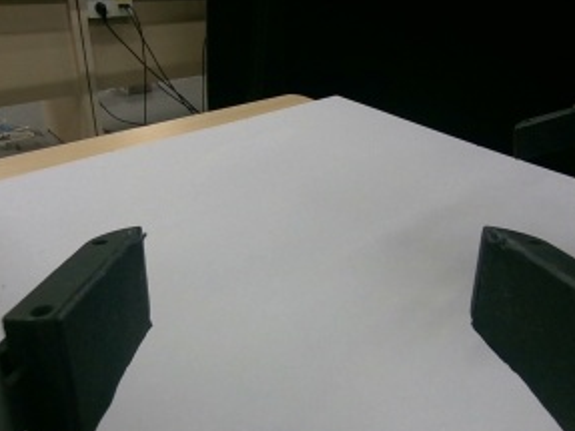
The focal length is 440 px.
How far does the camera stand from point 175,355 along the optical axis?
0.852 ft

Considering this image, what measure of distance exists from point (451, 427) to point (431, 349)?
55 mm

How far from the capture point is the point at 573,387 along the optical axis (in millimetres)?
72

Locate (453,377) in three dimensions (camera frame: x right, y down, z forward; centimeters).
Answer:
(10.1, 9.9, 26.6)

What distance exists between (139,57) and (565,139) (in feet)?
5.516

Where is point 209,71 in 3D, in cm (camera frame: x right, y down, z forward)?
(-29.0, -53.4, 160.6)

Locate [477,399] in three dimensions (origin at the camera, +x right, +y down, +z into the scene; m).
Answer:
(0.111, 0.108, 0.254)

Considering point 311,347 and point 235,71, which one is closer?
point 311,347

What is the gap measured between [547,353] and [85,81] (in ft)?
5.838

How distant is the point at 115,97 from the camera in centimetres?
221.4

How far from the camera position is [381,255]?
0.367 m

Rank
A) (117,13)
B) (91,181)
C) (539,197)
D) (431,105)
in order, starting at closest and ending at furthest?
1. (91,181)
2. (539,197)
3. (431,105)
4. (117,13)

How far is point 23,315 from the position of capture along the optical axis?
63 millimetres

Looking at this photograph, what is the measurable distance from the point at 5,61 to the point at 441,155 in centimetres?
145.5

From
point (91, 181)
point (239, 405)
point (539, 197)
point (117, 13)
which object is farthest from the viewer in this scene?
point (117, 13)

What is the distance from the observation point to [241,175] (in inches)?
18.42

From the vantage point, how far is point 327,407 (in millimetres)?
240

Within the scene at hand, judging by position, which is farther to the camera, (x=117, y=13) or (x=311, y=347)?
(x=117, y=13)

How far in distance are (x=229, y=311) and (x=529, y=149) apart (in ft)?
0.747

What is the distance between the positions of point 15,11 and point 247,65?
748 millimetres

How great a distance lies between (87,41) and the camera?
1.511 metres

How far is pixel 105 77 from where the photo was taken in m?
1.627

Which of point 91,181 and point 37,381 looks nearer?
point 37,381
